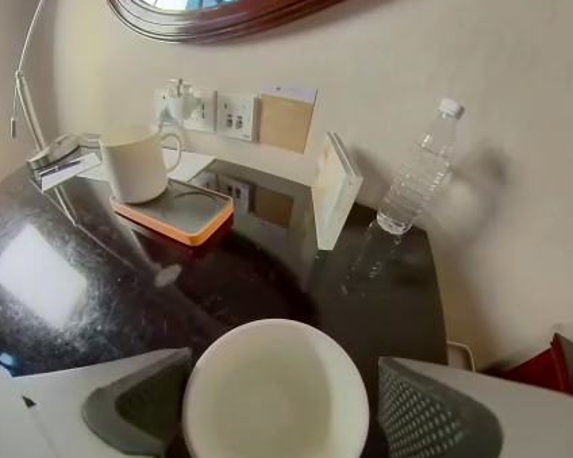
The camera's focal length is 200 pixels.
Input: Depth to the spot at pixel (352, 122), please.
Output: 0.325 m, roughly.
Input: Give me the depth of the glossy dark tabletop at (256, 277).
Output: Its depth is about 0.222 m.
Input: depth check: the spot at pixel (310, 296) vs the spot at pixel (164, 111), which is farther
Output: That would be the spot at pixel (164, 111).
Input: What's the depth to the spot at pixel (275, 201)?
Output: Its depth is about 0.346 m.
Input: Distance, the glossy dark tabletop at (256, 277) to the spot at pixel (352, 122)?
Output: About 0.297 m.
